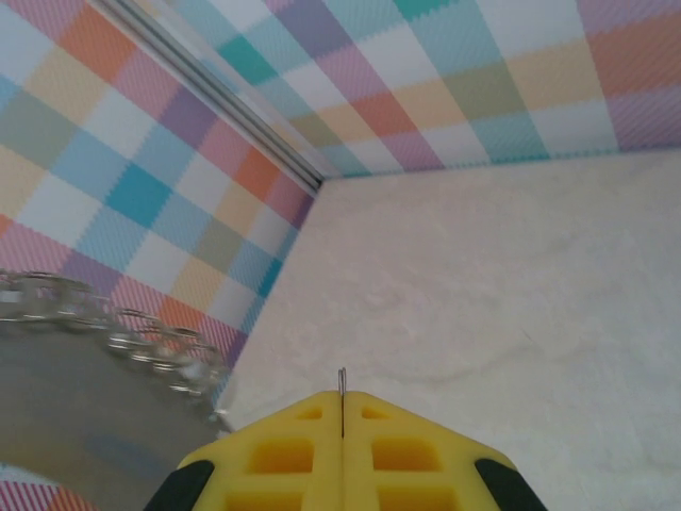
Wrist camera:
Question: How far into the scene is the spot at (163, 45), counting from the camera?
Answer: 71.2 centimeters

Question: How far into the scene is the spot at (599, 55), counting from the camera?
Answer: 43.8 centimeters

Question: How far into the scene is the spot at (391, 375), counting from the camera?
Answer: 57.4 centimeters

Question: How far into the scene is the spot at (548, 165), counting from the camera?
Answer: 57.9 centimeters

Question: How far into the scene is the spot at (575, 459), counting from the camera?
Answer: 39.6 centimeters

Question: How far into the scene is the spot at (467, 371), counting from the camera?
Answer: 50.8 centimeters

